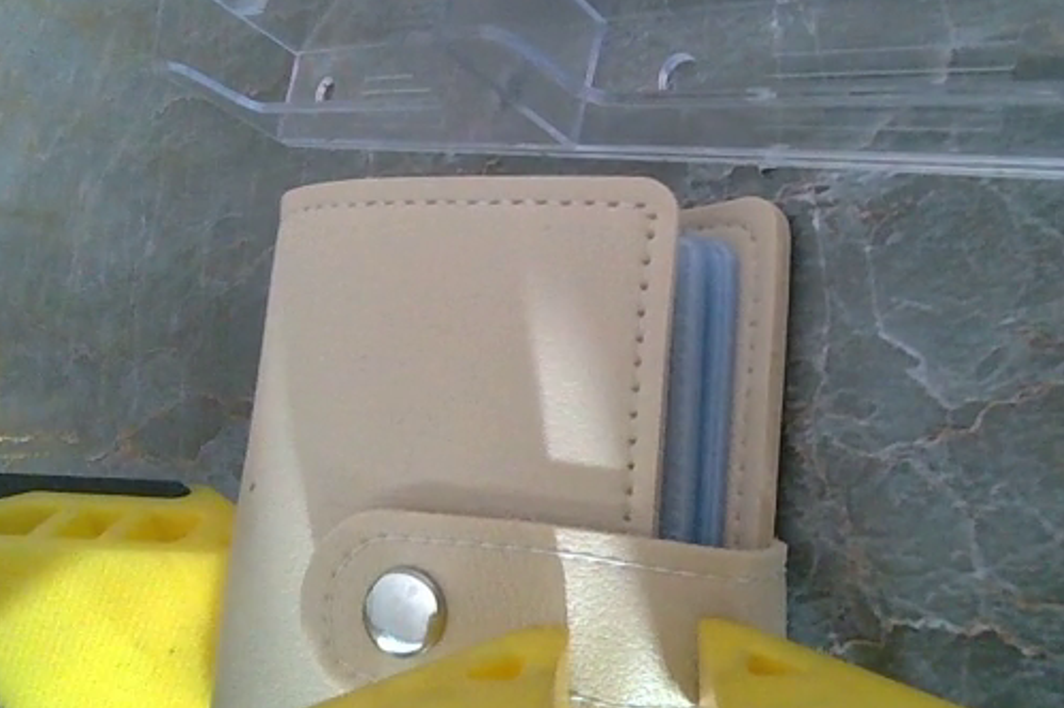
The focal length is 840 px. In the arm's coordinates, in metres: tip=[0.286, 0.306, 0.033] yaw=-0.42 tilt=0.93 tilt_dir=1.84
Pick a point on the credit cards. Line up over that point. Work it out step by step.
Credit cards: pixel (704, 378)
Going straight down, the gripper lands at: (636, 662)
Error right in the picture: about 0.006 m
Error up in the picture: about 0.032 m
Picture right, in the arm's axes = (cos(yaw), sin(yaw)) = (cos(-0.42), sin(-0.42)) = (0.913, -0.408)
Picture up, in the arm's axes = (-sin(yaw), cos(yaw)) = (0.408, 0.913)
Move = error right * picture right + error up * picture up = 0.006 * (0.913, -0.408) + 0.032 * (0.408, 0.913) = (0.019, 0.027) m
New position = tip + move = (0.286, 0.306) + (0.019, 0.027) = (0.305, 0.333) m
Distance to move = sqrt(0.019^2 + 0.027^2) = 0.033 m
Already lined up (within 0.02 m)? 0.033 >= 0.02, so no
